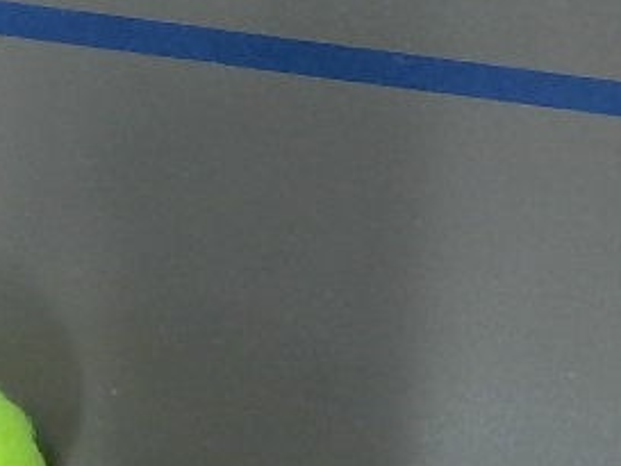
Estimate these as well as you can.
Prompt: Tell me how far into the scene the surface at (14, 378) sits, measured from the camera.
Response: 13.1 inches

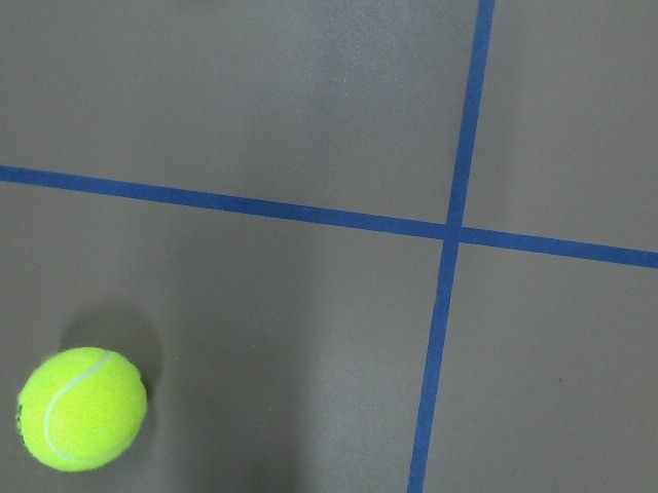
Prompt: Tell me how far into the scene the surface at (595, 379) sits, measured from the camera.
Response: 12.0 inches

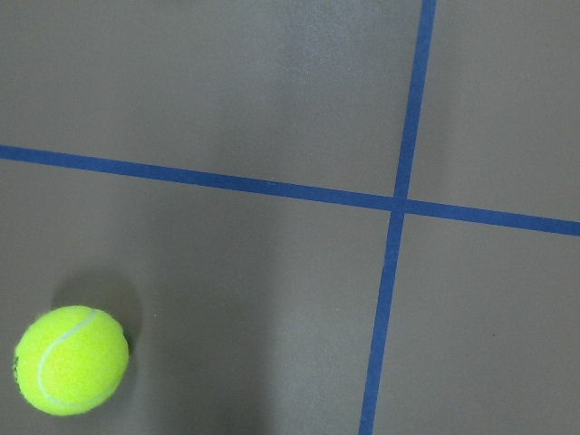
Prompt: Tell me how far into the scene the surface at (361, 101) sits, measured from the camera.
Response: 11.9 inches

